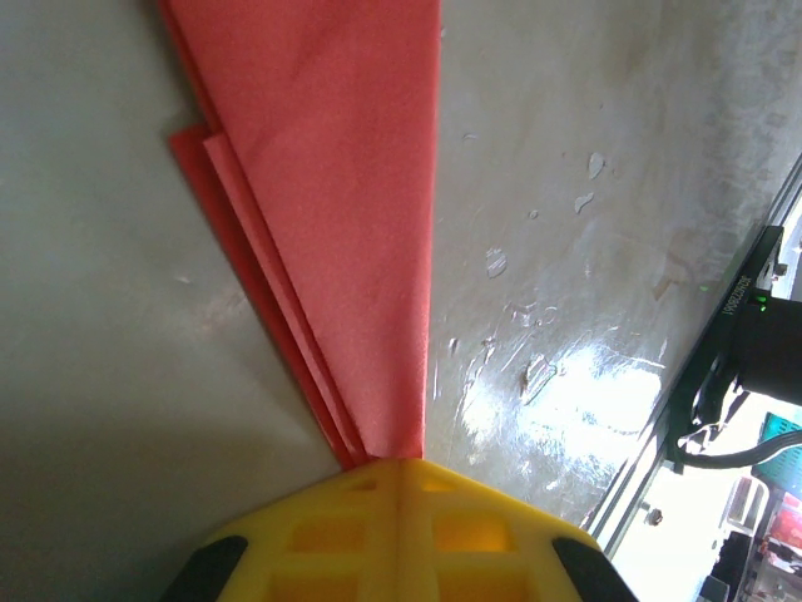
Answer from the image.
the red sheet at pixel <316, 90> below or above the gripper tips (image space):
above
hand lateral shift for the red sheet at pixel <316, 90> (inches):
left 0.4
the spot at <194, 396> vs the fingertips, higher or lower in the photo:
higher
